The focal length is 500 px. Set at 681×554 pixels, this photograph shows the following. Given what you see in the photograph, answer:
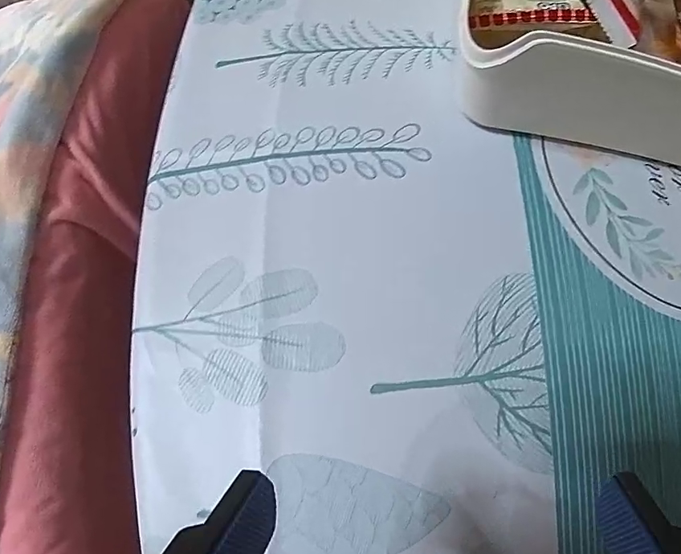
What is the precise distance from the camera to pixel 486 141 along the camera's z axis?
0.264m

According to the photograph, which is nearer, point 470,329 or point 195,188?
point 470,329

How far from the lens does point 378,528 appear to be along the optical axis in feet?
0.652

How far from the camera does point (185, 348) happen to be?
235 millimetres

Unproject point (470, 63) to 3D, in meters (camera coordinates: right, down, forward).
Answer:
(0.057, -0.105, 0.218)

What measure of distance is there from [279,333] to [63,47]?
44.9 centimetres

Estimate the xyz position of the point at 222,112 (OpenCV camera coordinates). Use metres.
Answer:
(-0.073, -0.099, 0.283)

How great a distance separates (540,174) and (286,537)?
228 millimetres

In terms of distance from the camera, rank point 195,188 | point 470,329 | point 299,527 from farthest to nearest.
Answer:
point 195,188
point 470,329
point 299,527

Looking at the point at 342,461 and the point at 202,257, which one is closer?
the point at 342,461

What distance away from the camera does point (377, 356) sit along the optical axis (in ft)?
0.742

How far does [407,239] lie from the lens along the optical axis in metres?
0.245

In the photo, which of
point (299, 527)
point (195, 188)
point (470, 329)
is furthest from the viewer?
point (195, 188)

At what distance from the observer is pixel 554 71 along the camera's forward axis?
0.201 meters

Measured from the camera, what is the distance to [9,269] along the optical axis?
386 mm

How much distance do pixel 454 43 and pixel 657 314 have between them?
21.0cm

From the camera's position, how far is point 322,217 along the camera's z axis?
0.253 meters

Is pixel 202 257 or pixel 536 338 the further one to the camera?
pixel 202 257

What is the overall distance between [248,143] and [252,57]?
0.072 meters

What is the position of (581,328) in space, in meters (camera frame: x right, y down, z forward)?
(0.119, 0.024, 0.224)

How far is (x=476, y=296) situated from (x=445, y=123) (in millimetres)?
104

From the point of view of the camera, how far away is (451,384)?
0.719 feet

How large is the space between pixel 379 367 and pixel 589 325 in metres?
0.108
